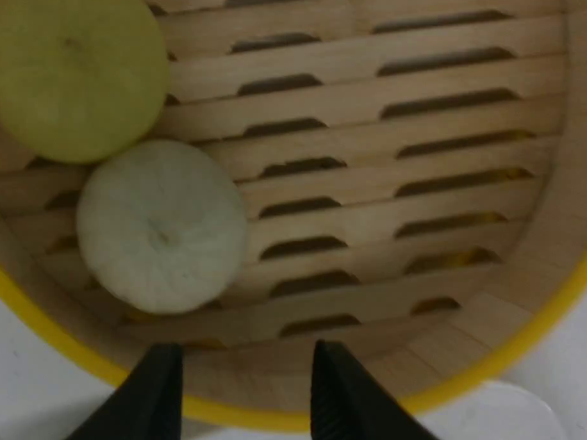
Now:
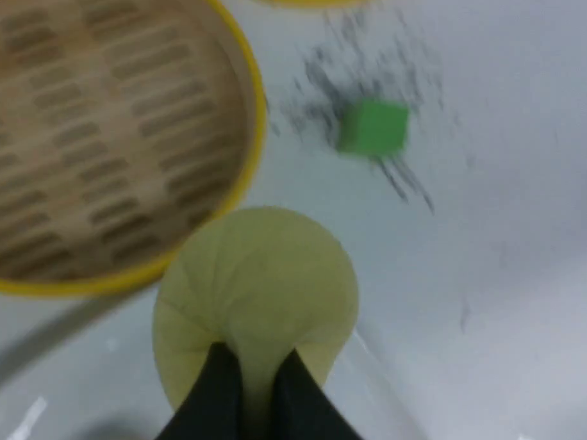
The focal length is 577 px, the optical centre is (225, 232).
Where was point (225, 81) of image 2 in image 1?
[551, 90]
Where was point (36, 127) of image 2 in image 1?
[226, 70]
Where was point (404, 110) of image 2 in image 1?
out of view
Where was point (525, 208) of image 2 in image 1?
out of view
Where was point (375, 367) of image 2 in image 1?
out of view
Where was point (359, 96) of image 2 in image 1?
out of view
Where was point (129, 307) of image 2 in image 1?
hidden
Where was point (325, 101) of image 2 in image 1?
out of view
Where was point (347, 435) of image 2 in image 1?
on the gripper
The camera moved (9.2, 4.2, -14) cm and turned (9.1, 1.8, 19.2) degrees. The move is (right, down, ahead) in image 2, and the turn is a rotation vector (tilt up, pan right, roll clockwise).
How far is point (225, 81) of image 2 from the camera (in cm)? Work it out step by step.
In image 1: (551, 90)
Lens distortion: small
With the camera's turn undone = (551, 90) rotated by (-9.1, -1.8, -19.2) degrees = (470, 94)
Shift in x = 470 - 225 = 245 px
Pixels from centre = 470 - 225 = 245 px
Depth = (focal length * move right - pixels from centre * move ahead) / shift = (577 * 9.2 - 245 * (-14)) / 245 = (5308.4 - (-3430)) / 245 = 8738.4 / 245 = 35.7 cm
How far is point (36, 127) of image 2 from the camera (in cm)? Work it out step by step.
In image 1: (226, 70)
Lens distortion: small
With the camera's turn undone = (226, 70) rotated by (-9.1, -1.8, -19.2) degrees = (172, 175)
Shift in x = 172 - 36 = 136 px
Pixels from centre = 172 - 225 = -53 px
Depth = (focal length * move right - pixels from centre * move ahead) / shift = (577 * 9.2 - (-53) * (-14)) / 136 = (5308.4 - 742) / 136 = 4566.4 / 136 = 33.6 cm
